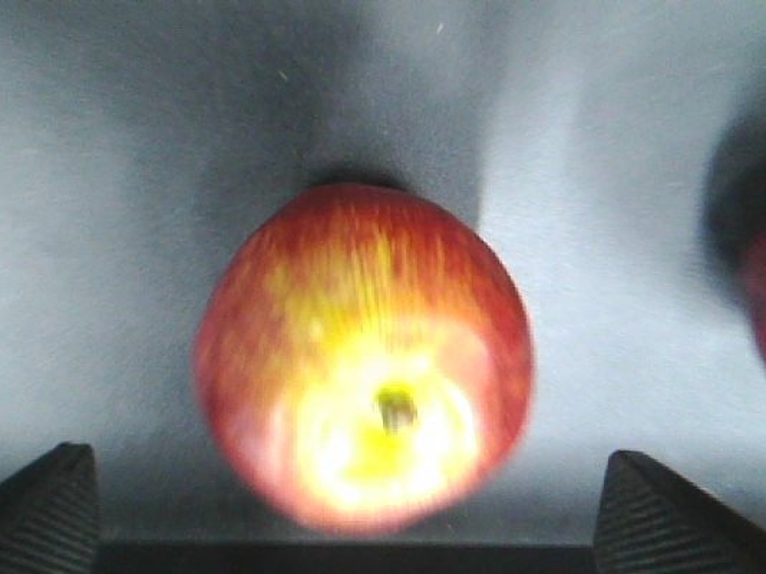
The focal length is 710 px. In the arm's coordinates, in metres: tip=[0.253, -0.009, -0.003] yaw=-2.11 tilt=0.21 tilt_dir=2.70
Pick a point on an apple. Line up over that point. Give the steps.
Apple: pixel (363, 360)
Going straight down, the gripper lands at: (361, 440)
Gap right in the picture ≈ 0.000 m
Gap up in the picture ≈ 0.015 m
Picture right, in the arm's axes = (cos(yaw), sin(yaw)) = (cos(-2.11), sin(-2.11)) = (-0.513, -0.858)
Picture up, in the arm's axes = (-sin(yaw), cos(yaw)) = (0.858, -0.513)
Move = gap right × picture right + gap up × picture up = 0.000 × (-0.513, -0.858) + 0.015 × (0.858, -0.513) = (0.013, -0.008) m
Goal = tip + move = (0.253, -0.009) + (0.013, -0.008) = (0.266, -0.017) m
Length of the move = √(0.013² + (-0.008)²) = 0.015 m
Lined up before the move (within 0.02 m)? 0.015 < 0.02, so yes
